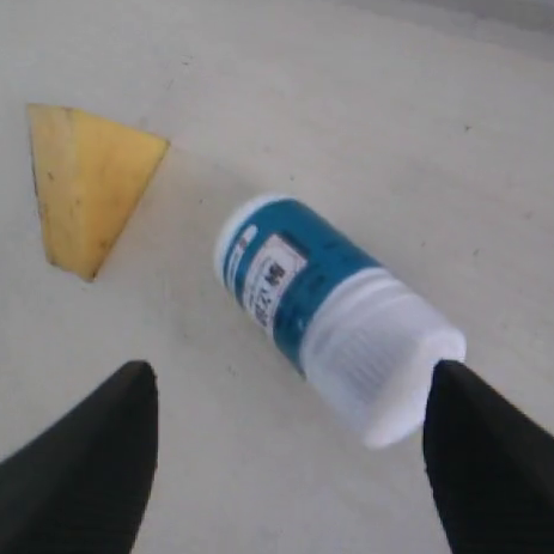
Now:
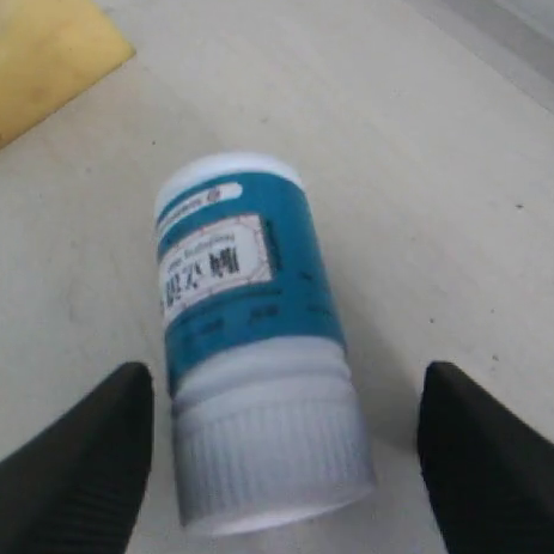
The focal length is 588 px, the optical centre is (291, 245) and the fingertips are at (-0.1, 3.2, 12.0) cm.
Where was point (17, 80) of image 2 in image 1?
[99, 200]
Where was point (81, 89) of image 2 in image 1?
[144, 184]
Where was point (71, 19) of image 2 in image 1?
[114, 143]
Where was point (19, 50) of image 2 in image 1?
[91, 180]
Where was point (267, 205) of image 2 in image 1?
[277, 224]
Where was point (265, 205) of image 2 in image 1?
[275, 225]
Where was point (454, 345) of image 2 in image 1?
[445, 256]
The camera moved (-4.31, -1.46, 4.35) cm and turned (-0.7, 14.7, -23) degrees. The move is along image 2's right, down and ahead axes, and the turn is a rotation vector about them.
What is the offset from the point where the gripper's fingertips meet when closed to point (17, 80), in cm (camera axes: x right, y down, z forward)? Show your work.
Same point in image 1: (99, 200)
Lens distortion: small
With the camera's turn undone = (99, 200) rotated by (0.7, -14.7, 23) degrees = (-43, 74)
Disparity in x = -43 - 17 = -60 px
Pixels from centre = -43 - 291 = -334 px
Depth = (focal length · move right - pixels from centre · move ahead) / disparity = (588 · (-4.31) - (-334) · 4.35) / (-60) = (-2534.28 - (-1452.9)) / (-60) = -1081.38 / (-60) = 18.0 cm
Right of the camera = (x - centre x) · depth / focal length = (17 - 291) · 18.0 / 588 = -8.4 cm
Down from the camera = (y - centre y) · depth / focal length = (80 - 245) · 18.0 / 588 = -5.1 cm
Offset = (right, down, depth) - fingertips = (-8.4, -5.1, 18.0) - (-0.1, 3.2, 12.0) = (-8.3, -8.3, 6.0) cm
If I closed now, would that point be between the fingertips? no
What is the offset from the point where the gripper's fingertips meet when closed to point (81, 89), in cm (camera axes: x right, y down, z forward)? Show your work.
Same point in image 1: (144, 184)
Lens distortion: small
With the camera's turn undone = (144, 184) rotated by (0.7, -14.7, 23) degrees = (15, 81)
Disparity in x = 15 - 81 = -66 px
Pixels from centre = 15 - 291 = -276 px
Depth = (focal length · move right - pixels from centre · move ahead) / disparity = (588 · (-4.31) - (-276) · 4.35) / (-66) = (-2534.28 - (-1200.6)) / (-66) = -1333.68 / (-66) = 20.2 cm
Right of the camera = (x - centre x) · depth / focal length = (81 - 291) · 20.2 / 588 = -7.2 cm
Down from the camera = (y - centre y) · depth / focal length = (89 - 245) · 20.2 / 588 = -5.4 cm
Offset = (right, down, depth) - fingertips = (-7.2, -5.4, 20.2) - (-0.1, 3.2, 12.0) = (-7.1, -8.6, 8.2) cm
If I closed now, would that point be between the fingertips? no
